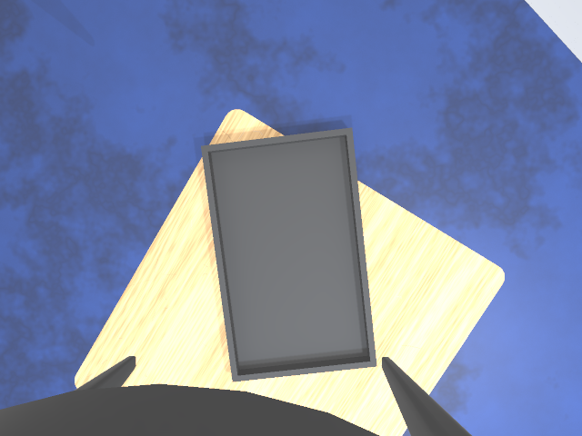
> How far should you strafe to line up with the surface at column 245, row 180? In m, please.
Approximately 0.035 metres left.
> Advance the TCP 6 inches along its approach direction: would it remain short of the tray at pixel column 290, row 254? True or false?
true
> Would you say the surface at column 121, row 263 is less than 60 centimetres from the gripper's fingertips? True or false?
true
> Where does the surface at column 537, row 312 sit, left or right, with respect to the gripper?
The answer is right.
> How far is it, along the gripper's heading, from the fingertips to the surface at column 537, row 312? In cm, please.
Something like 23.9 centimetres.
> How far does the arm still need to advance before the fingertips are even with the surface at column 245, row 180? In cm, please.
The surface at column 245, row 180: 24.0 centimetres.
